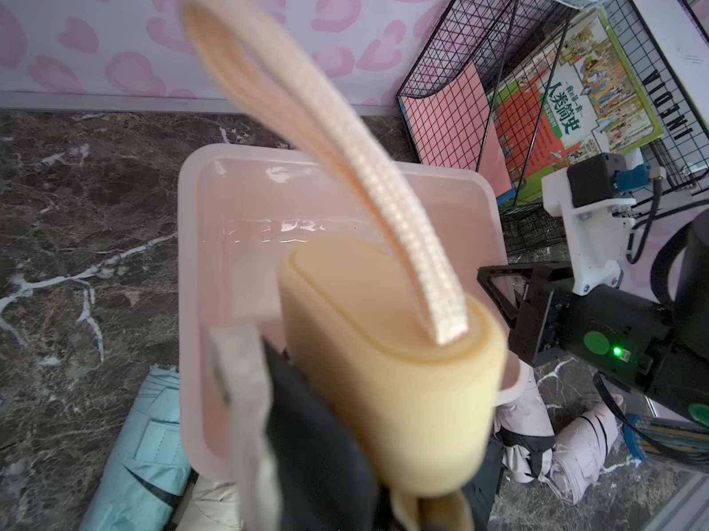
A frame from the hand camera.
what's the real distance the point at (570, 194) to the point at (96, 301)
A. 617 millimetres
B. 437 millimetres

B.

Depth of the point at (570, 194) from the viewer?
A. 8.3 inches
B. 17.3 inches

A.

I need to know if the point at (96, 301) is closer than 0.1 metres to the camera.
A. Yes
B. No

B.

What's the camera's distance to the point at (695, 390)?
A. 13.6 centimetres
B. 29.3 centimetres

A.

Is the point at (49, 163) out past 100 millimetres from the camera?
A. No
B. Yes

B.

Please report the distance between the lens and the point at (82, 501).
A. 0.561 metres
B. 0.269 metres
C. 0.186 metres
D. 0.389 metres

B.

